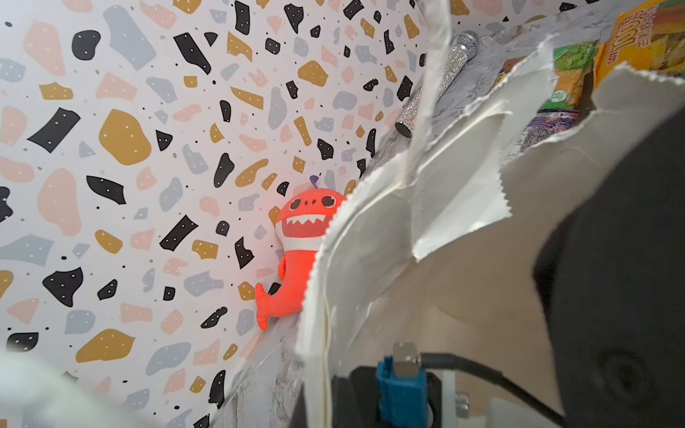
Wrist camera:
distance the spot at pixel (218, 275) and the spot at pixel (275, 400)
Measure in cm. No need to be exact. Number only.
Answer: 19
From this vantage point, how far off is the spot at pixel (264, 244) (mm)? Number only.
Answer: 585
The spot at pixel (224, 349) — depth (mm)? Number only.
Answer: 554
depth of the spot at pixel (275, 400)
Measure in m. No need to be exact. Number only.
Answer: 0.47
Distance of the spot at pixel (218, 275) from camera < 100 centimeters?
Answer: Yes.
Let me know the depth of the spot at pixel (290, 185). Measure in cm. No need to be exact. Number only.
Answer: 61
